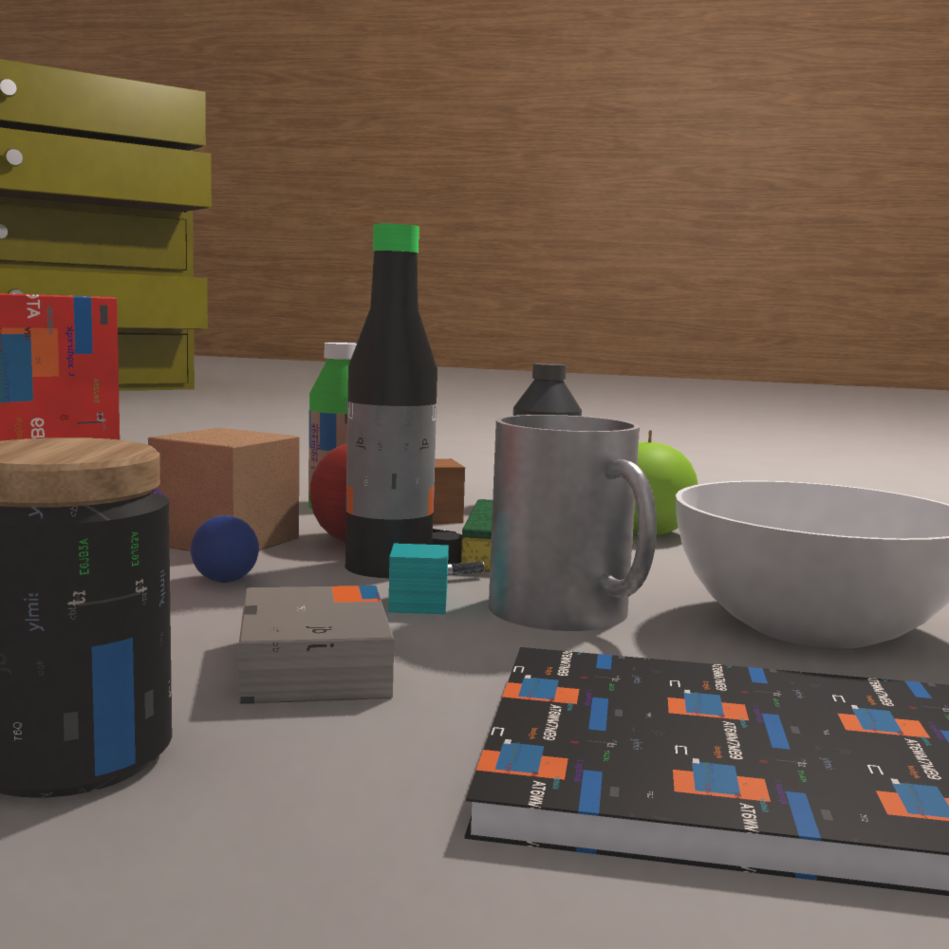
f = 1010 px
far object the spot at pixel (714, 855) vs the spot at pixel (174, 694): the spot at pixel (174, 694)
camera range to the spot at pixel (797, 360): 2847 mm
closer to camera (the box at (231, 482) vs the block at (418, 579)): the block
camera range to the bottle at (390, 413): 653 mm
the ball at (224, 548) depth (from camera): 625 mm
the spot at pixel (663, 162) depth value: 2823 mm
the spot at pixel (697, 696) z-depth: 443 mm
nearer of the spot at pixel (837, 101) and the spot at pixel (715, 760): the spot at pixel (715, 760)
